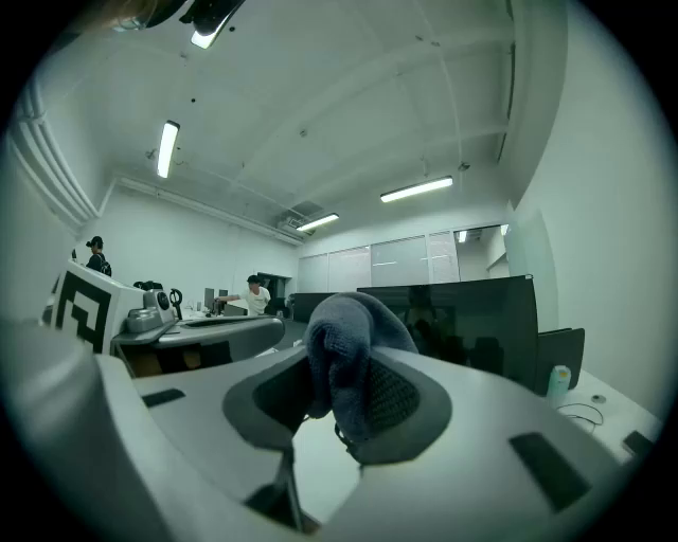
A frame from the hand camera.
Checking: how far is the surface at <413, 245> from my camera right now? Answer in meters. ~2.868 m
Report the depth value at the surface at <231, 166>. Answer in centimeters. ~240.7 cm
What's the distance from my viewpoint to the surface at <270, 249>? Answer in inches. ~165.8 in
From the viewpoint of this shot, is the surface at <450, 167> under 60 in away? No
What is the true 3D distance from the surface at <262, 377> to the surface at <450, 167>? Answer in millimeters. ~3844 mm
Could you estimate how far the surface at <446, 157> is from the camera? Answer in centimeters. ~222.7 cm
